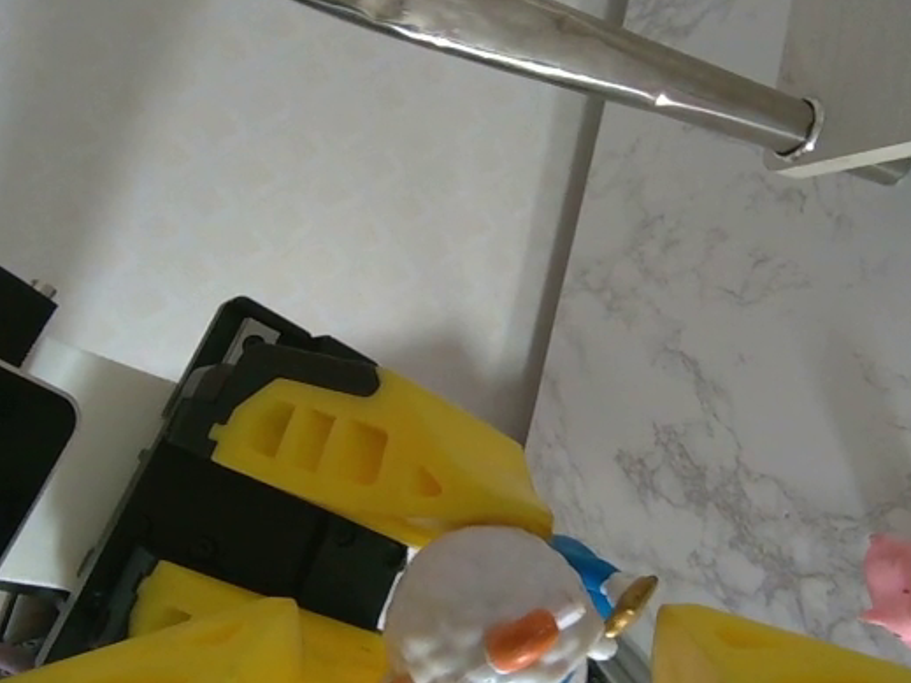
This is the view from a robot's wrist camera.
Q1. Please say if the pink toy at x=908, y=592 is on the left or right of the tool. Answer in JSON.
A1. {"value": "right"}

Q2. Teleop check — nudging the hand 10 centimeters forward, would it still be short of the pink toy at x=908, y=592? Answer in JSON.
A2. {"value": true}

